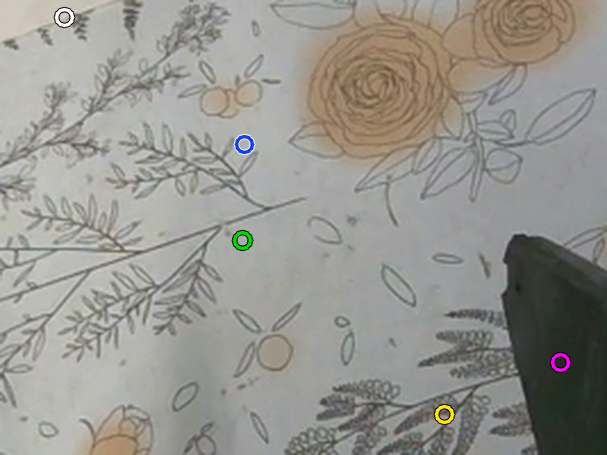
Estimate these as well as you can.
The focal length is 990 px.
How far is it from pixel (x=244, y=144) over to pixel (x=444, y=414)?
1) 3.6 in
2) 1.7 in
1
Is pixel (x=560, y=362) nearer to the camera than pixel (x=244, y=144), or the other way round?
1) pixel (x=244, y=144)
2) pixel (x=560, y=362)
2
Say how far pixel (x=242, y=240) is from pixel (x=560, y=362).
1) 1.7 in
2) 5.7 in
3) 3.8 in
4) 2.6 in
2
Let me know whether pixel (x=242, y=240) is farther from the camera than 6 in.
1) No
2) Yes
2
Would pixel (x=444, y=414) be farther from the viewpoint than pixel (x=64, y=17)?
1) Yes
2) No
2
